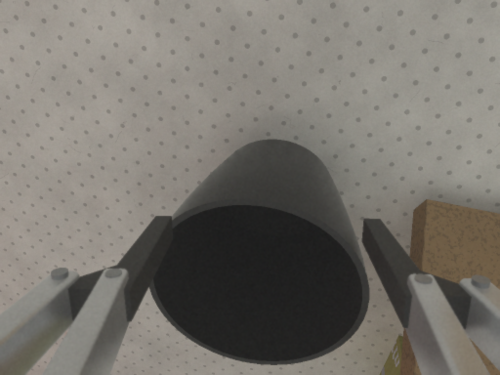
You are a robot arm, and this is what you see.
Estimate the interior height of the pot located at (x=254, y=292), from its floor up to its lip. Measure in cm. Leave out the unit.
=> 9.3
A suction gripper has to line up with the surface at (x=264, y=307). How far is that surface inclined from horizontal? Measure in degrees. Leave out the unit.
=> 81
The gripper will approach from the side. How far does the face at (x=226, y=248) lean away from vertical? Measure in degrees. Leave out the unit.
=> 12
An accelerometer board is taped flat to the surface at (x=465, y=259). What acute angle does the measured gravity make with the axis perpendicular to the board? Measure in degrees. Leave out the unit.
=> 53
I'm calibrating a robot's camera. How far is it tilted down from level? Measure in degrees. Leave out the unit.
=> 57
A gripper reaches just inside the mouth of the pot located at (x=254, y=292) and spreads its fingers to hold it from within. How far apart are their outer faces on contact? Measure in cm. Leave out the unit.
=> 10.4
